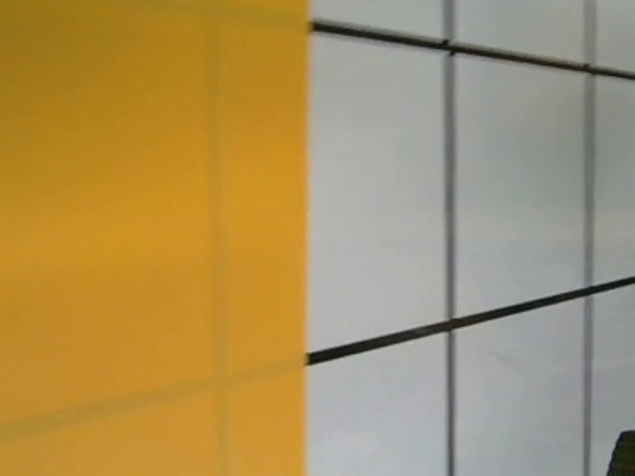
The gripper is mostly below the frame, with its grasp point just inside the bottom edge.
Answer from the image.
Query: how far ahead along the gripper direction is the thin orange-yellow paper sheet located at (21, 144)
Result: about 7.1 centimetres
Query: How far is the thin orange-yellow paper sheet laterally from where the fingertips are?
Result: left 5.9 centimetres
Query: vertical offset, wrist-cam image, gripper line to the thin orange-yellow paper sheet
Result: up 2.0 centimetres
